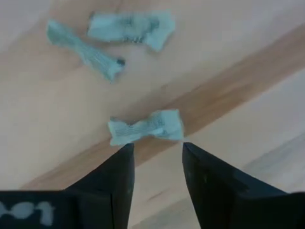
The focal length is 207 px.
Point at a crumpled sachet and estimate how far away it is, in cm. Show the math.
Location: (147, 127)
Edge pixels: (109, 130), (182, 124)
Size in pixels = sqrt((182 - 109)**2 + (130 - 124)**2) = 73 px
Actual size ~ 5.3 cm
Distance = focal length * actual size / size in pixels = 207 * 5.3 / 73 = 15.0 cm
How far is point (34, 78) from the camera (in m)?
0.155
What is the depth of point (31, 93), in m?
0.158
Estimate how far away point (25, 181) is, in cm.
17.3
